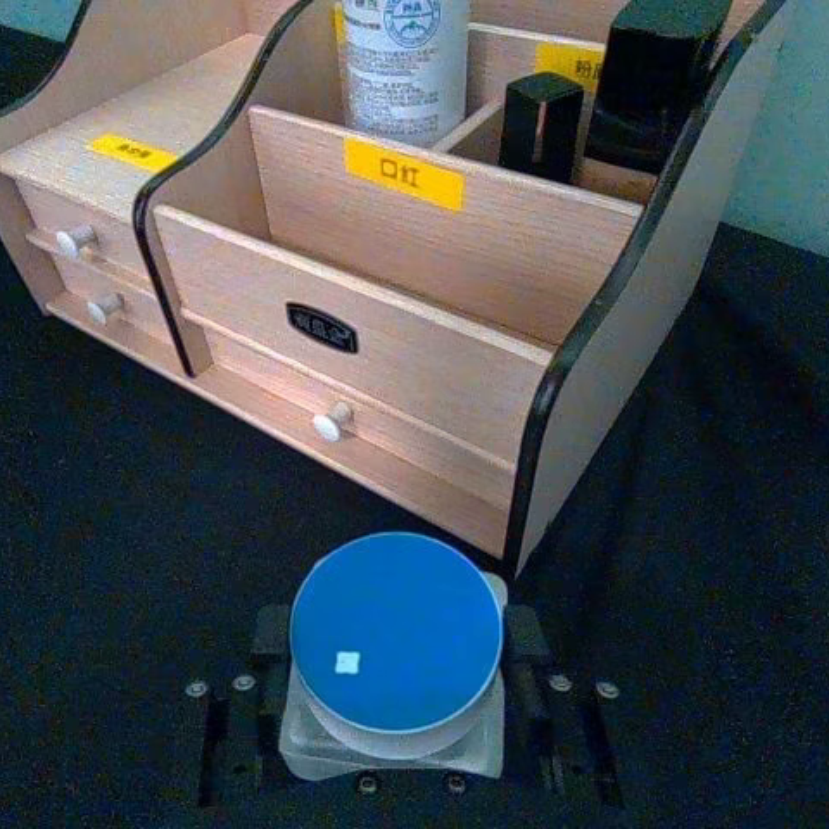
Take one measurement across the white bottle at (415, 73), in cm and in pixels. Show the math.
Real size ≈ 4.1 cm
Edge pixels: (349, 73), (465, 73)
Apparent size = 465 - 349 = 116 px
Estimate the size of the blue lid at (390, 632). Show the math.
Real size ≈ 4.5 cm
Edge pixels: (291, 632), (501, 632)
Apparent size = 501 - 291 = 210 px
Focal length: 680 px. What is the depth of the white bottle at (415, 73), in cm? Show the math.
Depth = focal length × real size / apparent size = 680 × 4.1 / 116 = 24.0 cm
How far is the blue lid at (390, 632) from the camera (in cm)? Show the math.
Depth = focal length × real size / apparent size = 680 × 4.5 / 210 = 14.6 cm
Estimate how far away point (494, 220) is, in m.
0.229
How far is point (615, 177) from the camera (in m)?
0.216
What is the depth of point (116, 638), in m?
0.233
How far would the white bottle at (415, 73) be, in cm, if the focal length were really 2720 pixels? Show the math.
Depth = focal length × real size / apparent size = 2720 × 4.1 / 116 = 96.1 cm
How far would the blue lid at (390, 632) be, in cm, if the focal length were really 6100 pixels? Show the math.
Depth = focal length × real size / apparent size = 6100 × 4.5 / 210 = 130.7 cm
